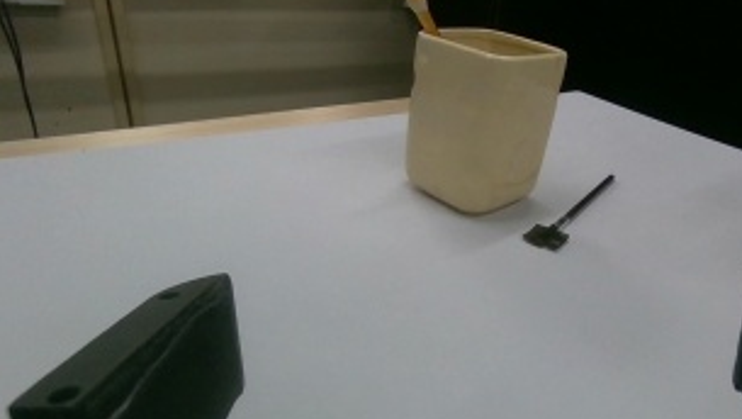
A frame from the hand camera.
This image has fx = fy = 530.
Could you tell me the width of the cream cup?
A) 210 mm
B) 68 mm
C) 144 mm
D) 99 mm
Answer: D
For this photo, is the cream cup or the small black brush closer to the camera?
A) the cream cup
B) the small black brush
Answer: A
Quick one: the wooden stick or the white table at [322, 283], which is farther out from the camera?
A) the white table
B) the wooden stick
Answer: B
